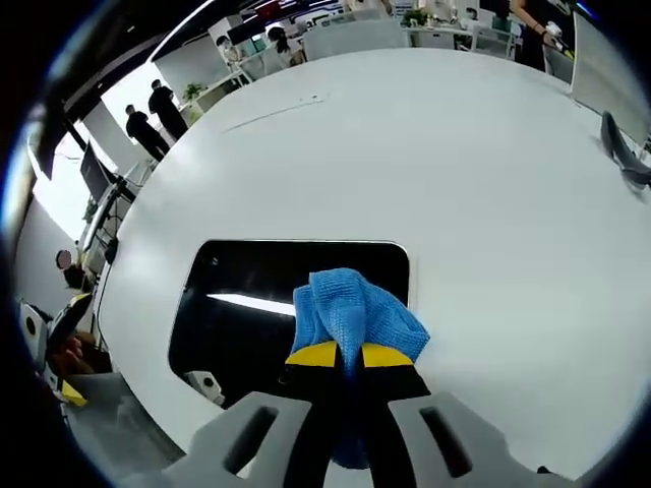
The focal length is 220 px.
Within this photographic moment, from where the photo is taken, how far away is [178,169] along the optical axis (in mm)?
412

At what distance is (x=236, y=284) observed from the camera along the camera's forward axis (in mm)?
180

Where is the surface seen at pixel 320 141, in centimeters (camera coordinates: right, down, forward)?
(-2.2, -14.2, 26.3)

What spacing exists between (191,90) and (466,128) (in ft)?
15.79

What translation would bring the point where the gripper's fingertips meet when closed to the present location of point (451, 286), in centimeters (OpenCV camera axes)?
(7.0, -2.8, 0.9)

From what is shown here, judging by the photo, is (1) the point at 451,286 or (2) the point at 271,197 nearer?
(1) the point at 451,286

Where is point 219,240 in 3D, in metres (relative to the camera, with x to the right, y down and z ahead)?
(-0.134, -0.008, 0.216)

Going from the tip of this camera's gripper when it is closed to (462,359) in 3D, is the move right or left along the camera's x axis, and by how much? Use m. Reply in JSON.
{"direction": "right", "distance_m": 0.072}

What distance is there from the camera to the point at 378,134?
9.48 inches

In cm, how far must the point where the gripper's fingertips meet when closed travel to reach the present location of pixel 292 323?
4.9

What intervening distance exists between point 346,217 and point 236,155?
0.866 ft

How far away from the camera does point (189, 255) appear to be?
0.23m

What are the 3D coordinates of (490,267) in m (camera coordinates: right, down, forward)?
(0.117, 0.016, 0.133)

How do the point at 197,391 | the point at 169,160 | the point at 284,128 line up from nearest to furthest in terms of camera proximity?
the point at 197,391
the point at 284,128
the point at 169,160

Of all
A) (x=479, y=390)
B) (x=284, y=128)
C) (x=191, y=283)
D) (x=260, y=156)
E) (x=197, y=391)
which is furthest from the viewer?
(x=284, y=128)

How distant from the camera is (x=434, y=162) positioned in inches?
7.73

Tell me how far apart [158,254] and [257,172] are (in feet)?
0.70

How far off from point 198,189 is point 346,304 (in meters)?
0.34

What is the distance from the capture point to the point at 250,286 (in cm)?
17.5

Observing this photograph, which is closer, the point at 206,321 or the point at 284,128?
the point at 206,321

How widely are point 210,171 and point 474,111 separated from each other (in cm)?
46.4

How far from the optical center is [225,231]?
0.738 feet

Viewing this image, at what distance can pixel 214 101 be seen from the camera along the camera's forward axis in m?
2.76

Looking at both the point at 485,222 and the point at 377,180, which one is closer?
the point at 485,222

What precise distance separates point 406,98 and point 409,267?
0.31m

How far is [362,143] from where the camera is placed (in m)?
0.24

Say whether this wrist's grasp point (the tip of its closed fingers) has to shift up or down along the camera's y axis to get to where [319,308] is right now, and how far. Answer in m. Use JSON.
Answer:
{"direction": "up", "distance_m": 0.022}
